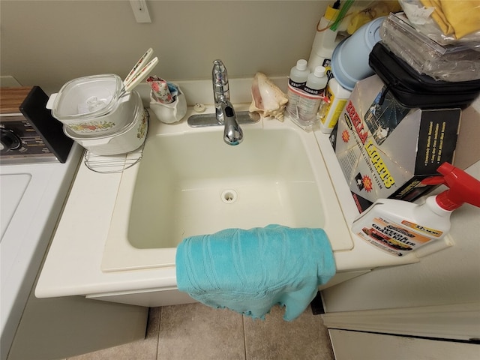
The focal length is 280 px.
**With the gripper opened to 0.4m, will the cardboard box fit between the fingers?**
Yes

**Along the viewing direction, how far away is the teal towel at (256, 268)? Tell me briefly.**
Maybe 0.662m.

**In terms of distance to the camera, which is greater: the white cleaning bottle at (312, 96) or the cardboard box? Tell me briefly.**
the white cleaning bottle

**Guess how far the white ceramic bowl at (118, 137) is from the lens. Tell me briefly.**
Roughly 0.786m.

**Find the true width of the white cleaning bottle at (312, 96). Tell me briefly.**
0.063m or so.

